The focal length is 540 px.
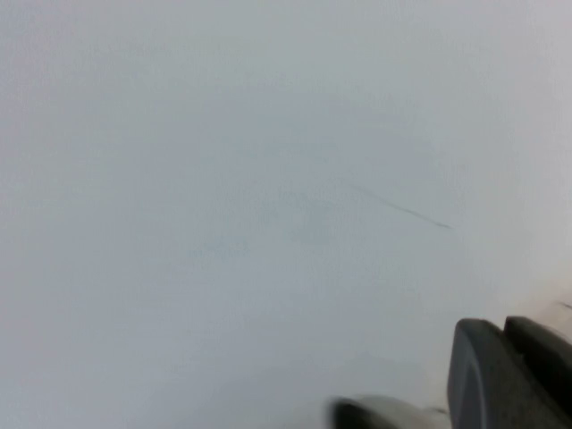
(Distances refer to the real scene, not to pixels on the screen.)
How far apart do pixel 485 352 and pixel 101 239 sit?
0.912ft

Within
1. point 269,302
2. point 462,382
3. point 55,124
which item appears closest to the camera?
point 462,382

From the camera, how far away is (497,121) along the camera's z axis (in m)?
0.460

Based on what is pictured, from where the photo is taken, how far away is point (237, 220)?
367 mm

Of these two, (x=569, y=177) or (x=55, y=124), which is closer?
(x=55, y=124)

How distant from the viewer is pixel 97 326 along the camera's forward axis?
0.344 meters

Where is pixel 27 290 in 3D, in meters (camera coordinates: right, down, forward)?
(-0.150, 0.040, 0.320)

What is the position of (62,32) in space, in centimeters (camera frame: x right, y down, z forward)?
(-11.4, -9.8, 28.1)

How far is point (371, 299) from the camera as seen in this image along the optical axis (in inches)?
17.73

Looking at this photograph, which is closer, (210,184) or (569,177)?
(210,184)

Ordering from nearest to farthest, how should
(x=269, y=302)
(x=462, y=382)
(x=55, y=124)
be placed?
(x=462, y=382) < (x=55, y=124) < (x=269, y=302)

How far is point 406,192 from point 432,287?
0.332 feet

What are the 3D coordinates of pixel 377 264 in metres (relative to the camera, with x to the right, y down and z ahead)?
(0.078, 0.035, 0.442)

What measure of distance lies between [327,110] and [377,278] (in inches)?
5.91

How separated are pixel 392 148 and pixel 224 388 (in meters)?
0.222

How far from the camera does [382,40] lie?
38.6 centimetres

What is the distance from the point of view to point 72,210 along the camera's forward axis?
12.38 inches

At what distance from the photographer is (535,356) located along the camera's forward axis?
0.308ft

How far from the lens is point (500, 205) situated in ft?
1.631

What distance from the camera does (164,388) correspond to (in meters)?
0.380

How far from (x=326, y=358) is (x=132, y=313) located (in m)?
0.170

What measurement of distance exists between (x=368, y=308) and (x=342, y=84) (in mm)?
187

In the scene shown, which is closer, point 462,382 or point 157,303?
point 462,382
